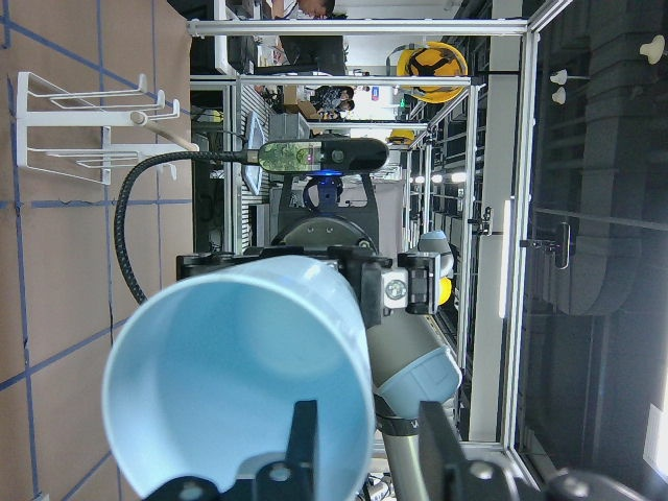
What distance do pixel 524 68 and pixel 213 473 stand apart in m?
1.35

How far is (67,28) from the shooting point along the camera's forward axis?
762mm

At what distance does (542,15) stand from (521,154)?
0.34 metres

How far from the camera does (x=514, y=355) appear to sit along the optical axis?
1366mm

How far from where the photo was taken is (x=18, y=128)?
0.65 meters

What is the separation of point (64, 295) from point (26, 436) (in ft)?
0.69

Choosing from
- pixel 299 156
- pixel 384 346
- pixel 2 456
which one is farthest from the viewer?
pixel 2 456

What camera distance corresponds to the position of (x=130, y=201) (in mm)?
993

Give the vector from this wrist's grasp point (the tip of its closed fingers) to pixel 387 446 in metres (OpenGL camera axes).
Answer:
(0.046, -0.169, -0.400)

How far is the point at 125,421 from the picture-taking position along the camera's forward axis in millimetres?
136

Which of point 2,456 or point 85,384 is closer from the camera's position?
point 2,456

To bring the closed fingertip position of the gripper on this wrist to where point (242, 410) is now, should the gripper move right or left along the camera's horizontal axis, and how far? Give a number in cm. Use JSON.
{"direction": "left", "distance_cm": 4.8}

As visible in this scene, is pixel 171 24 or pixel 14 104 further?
pixel 171 24

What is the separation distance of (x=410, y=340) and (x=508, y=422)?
3.755ft

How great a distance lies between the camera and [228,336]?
18.7cm

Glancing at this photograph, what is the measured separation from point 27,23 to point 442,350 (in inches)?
27.77

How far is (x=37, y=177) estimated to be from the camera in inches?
27.46

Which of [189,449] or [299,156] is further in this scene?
[299,156]

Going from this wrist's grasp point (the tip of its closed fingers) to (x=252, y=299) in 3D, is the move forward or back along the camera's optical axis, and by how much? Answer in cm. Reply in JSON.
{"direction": "forward", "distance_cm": 3.6}

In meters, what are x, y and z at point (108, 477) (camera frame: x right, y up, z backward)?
(-0.440, -0.434, -0.918)

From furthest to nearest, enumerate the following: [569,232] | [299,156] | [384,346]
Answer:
[569,232] → [384,346] → [299,156]

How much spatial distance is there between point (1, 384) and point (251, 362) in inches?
24.19

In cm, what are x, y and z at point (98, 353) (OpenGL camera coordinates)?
(-43.7, -18.8, -87.9)

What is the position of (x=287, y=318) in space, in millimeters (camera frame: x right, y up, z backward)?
(-22, -29, -207)

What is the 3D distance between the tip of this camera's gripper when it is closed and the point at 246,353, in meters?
0.06

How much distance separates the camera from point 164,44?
3.737ft

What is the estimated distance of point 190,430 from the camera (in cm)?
16.2
